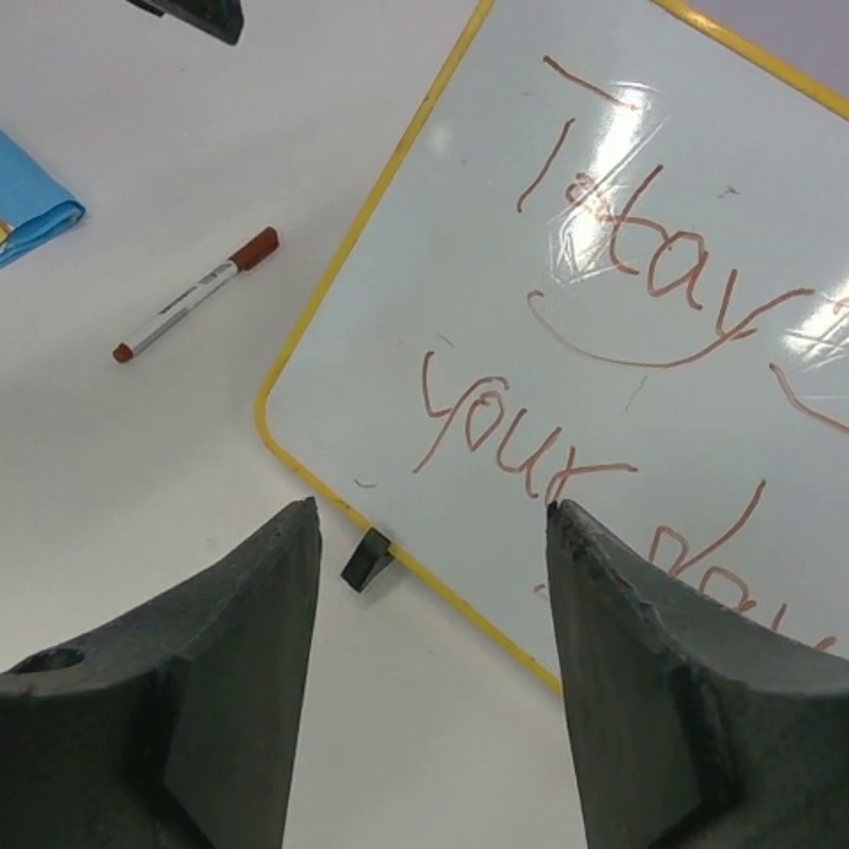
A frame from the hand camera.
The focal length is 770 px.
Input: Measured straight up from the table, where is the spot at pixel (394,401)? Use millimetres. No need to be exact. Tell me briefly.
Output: The spot at pixel (394,401) is 79 mm above the table.
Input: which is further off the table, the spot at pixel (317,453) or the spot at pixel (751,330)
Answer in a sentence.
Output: Of the spot at pixel (317,453) and the spot at pixel (751,330), the spot at pixel (751,330) is higher.
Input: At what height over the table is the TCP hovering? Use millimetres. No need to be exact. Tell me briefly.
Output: The tool tip's height over the table is 257 mm.
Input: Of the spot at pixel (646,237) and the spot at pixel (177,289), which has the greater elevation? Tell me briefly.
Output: The one that's higher is the spot at pixel (646,237).
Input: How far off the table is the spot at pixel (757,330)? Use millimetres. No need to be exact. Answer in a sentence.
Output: Relative to the table, the height of the spot at pixel (757,330) is 178 mm.
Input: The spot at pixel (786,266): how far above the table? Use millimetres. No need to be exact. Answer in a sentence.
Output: Measured up from the table, the spot at pixel (786,266) is at 199 mm.
